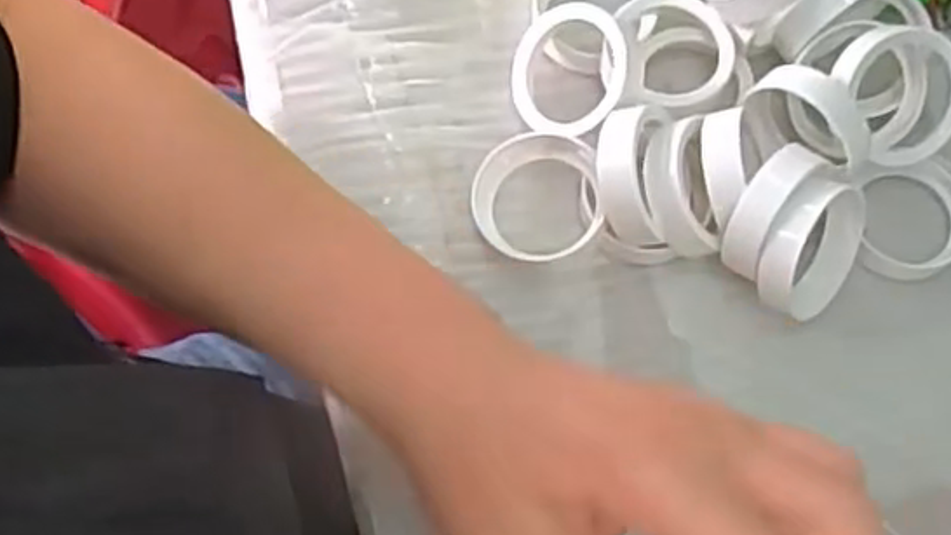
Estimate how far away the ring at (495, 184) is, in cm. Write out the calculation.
Edge pixels: (470, 212), (603, 212)
Real size ≈ 5.3 cm
Size in the image = 603 - 470 = 133 px
Focal length ≈ 1020 px
Depth = focal length * real size / size in the image = 1020 * 5.3 / 133 = 40.6 cm
